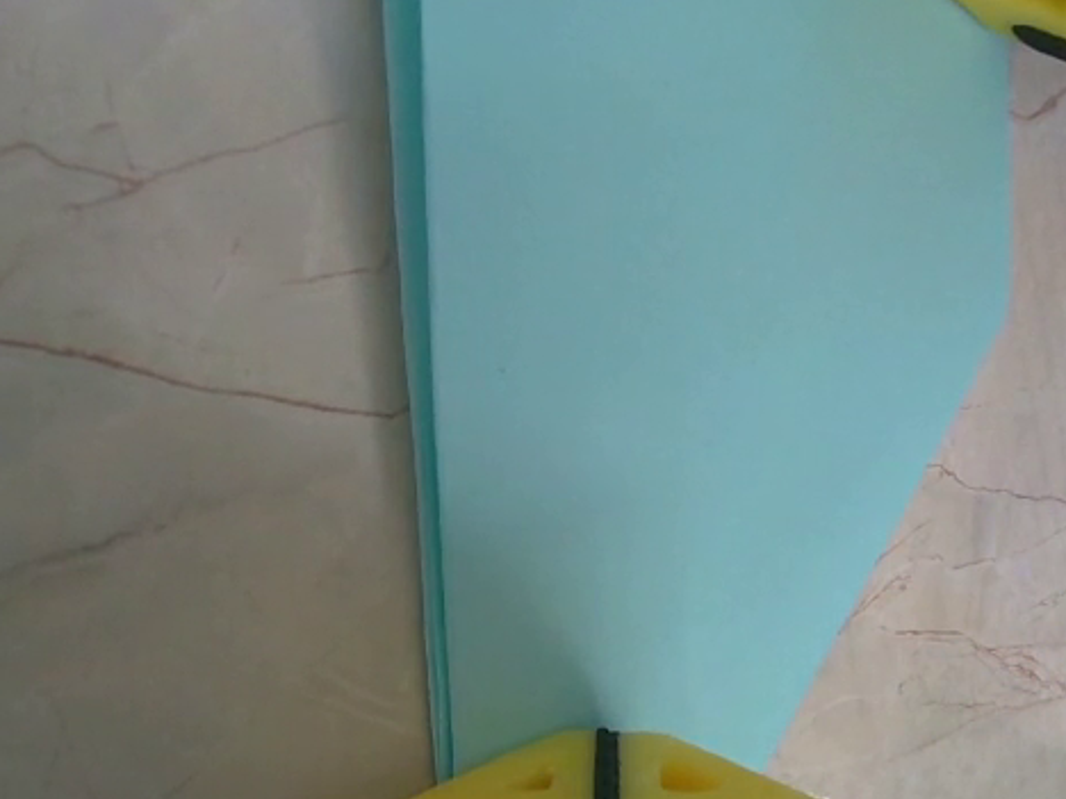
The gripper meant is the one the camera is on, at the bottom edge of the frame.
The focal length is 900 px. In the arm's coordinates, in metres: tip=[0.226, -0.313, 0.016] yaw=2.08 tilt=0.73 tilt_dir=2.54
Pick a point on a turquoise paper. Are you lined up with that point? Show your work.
Turquoise paper: pixel (700, 130)
Where the gripper would land, going straight down: (588, 773)
Gap right in the picture ≈ 0.013 m
Gap up in the picture ≈ 0.066 m
Picture right, in the arm's axes = (cos(yaw), sin(yaw)) = (cos(2.08), sin(2.08)) = (-0.487, 0.873)
Picture up, in the arm's axes = (-sin(yaw), cos(yaw)) = (-0.873, -0.487)
Move = gap right × picture right + gap up × picture up = 0.013 × (-0.487, 0.873) + 0.066 × (-0.873, -0.487) = (-0.064, -0.021) m
Goal = tip + move = (0.226, -0.313) + (-0.064, -0.021) = (0.162, -0.334) m
Distance to move = √((-0.064)² + (-0.021)²) = 0.067 m
Lined up (within 0.02 m)? 0.067 ≥ 0.02, so no
